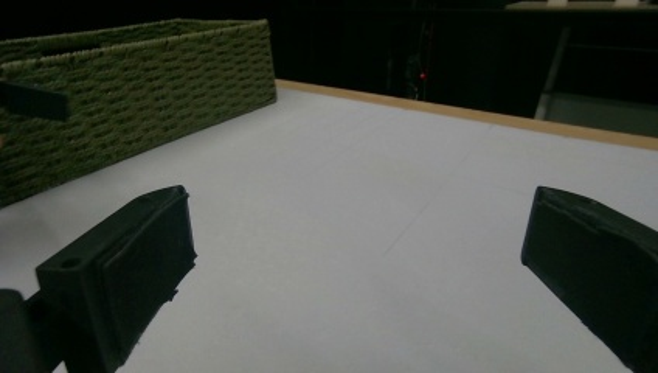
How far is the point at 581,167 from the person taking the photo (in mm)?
328

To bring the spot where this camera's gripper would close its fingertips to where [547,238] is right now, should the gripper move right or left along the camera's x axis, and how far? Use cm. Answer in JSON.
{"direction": "right", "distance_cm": 4.5}

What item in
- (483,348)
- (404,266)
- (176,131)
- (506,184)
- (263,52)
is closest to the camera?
(483,348)

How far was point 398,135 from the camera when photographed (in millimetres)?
409

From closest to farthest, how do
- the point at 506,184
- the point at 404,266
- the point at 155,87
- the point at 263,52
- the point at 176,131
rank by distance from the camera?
the point at 404,266
the point at 506,184
the point at 155,87
the point at 176,131
the point at 263,52

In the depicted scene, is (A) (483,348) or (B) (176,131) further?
(B) (176,131)

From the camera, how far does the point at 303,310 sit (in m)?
0.20

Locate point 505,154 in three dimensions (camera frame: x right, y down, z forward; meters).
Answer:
(0.187, -0.033, 0.355)

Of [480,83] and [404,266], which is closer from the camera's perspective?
[404,266]

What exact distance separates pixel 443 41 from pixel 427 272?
1.80 m

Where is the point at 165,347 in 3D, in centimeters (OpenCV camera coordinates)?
(-9.0, 8.9, 18.4)

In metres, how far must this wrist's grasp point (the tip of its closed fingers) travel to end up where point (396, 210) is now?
0.18

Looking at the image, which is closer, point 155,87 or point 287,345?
point 287,345

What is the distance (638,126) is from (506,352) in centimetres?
161.1

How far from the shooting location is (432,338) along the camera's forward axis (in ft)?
0.60

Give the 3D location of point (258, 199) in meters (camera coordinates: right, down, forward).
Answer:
(-0.063, 0.012, 0.305)

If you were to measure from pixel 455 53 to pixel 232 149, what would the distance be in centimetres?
158.5

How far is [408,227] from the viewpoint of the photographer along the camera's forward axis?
261 millimetres

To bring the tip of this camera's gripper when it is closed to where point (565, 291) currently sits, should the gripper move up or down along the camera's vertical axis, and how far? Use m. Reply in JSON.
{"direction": "down", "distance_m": 0.018}

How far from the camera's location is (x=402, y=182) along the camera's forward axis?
1.046 feet

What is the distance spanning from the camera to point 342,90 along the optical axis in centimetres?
64.5

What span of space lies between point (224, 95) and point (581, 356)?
18.01 inches

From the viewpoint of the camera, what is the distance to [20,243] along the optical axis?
0.884 ft

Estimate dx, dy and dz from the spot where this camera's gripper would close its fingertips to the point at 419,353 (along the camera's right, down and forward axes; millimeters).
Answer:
(39, 81, 63)

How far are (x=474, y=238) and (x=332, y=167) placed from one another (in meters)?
0.16

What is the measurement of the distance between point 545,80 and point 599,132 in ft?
4.00

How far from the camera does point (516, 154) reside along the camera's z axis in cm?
35.4
